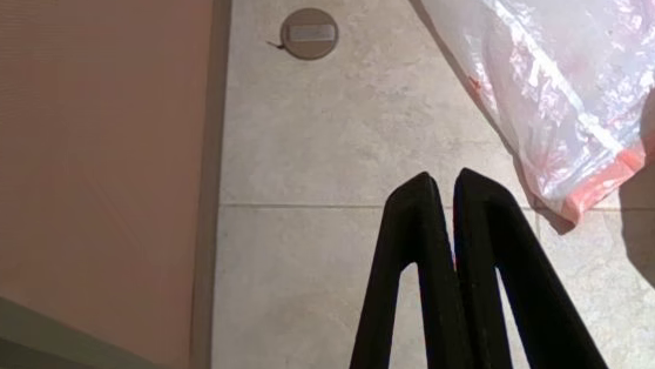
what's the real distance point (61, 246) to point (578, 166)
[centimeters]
Around 53 centimeters.
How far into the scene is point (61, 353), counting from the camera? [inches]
Around 12 inches.
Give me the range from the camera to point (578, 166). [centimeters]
Around 73 centimeters.
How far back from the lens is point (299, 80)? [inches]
Around 31 inches.
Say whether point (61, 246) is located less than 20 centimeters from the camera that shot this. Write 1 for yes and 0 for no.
0
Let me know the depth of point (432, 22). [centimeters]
Around 79 centimeters.
